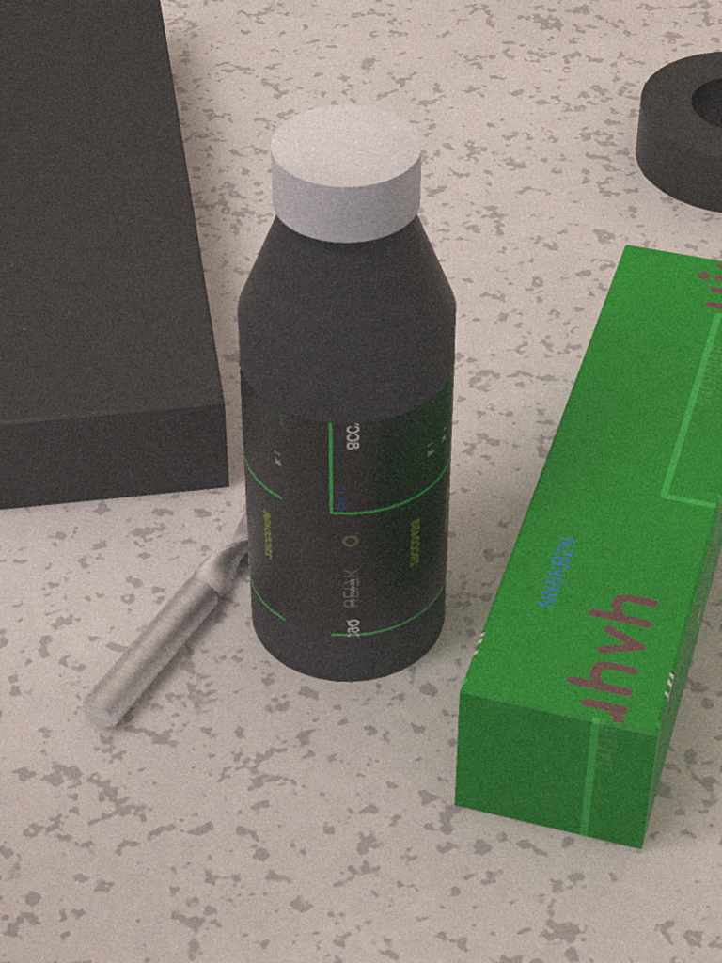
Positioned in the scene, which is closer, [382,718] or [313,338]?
[313,338]

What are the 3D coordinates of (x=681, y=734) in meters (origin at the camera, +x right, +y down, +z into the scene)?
(0.072, 0.057, 0.481)

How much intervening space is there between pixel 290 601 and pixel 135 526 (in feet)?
0.221

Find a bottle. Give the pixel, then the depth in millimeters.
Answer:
[347,402], 438 millimeters

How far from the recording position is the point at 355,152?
421 mm

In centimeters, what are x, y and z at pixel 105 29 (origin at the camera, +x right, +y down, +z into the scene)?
(-7.9, -13.9, 65.9)

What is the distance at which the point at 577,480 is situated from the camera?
0.489 metres

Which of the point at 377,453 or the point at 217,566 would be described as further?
the point at 217,566

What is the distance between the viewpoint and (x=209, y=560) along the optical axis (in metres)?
0.512

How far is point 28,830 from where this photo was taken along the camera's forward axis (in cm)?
46.0

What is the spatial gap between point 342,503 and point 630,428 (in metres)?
0.084

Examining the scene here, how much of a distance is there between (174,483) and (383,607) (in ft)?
0.276

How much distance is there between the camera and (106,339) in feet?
1.780

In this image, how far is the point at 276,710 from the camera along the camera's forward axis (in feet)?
1.596

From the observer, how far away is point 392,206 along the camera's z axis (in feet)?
1.375

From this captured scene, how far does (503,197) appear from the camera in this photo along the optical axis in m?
0.641

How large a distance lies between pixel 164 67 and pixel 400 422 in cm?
23.7

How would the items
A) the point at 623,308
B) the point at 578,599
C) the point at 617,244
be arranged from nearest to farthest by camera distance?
1. the point at 578,599
2. the point at 623,308
3. the point at 617,244
